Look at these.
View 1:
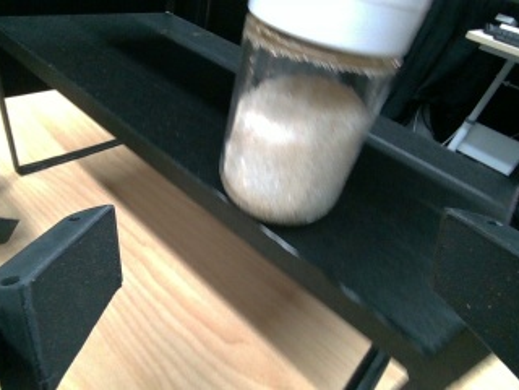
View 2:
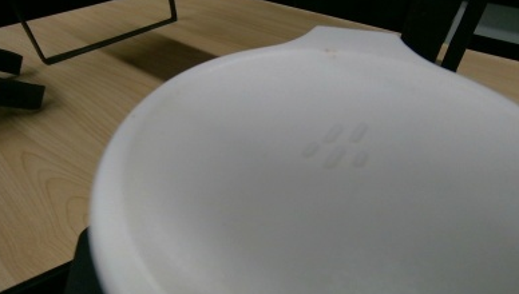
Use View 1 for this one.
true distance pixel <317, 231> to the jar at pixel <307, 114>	5.4 cm.
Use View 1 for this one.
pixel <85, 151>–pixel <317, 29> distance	34.2 cm.
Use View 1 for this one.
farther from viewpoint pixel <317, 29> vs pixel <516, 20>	Pixel <516, 20>.
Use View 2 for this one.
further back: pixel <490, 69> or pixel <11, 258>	Pixel <490, 69>.
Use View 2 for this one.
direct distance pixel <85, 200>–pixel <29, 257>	4.1 cm.
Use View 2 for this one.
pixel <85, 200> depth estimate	18.9 cm.
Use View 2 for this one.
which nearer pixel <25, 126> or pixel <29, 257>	Pixel <29, 257>.
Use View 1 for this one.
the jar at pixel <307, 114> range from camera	13.3 cm.
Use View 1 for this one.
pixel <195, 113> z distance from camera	22.0 cm.
